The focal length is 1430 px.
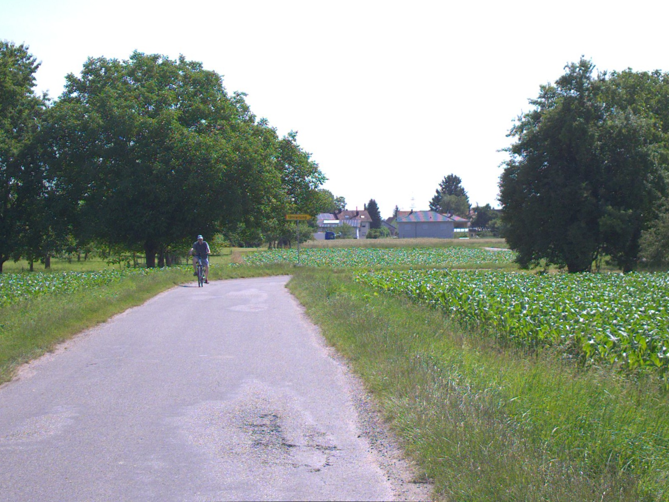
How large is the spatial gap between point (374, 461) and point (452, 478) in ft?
4.41

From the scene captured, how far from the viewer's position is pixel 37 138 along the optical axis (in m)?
78.6

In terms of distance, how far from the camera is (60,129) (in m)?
79.2

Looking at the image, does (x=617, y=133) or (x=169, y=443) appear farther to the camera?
(x=617, y=133)

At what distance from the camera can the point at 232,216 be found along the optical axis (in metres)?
77.9

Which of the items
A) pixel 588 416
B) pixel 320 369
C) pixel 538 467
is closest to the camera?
pixel 538 467

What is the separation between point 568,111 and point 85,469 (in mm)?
59962

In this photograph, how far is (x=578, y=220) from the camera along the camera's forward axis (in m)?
65.0

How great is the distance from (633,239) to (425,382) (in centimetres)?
5515

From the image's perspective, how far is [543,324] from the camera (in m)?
20.0

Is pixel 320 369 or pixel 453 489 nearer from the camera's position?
pixel 453 489

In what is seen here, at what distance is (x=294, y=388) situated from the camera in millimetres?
13814

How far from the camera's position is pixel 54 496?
27.1 feet

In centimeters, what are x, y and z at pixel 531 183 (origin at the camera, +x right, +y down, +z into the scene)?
(909, -308, 6626)

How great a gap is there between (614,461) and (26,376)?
9744 millimetres

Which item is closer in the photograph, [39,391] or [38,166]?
[39,391]

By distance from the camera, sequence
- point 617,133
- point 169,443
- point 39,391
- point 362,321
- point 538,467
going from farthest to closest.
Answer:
point 617,133 → point 362,321 → point 39,391 → point 169,443 → point 538,467

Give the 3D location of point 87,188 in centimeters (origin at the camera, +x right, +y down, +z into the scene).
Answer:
(-1364, -339, 7879)

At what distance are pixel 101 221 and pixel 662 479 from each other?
72.1 m

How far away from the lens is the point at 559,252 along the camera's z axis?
65.2 meters

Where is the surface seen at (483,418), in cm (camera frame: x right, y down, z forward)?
(102, 113, 979)

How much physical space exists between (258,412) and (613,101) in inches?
2448

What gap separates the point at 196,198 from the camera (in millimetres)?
77609
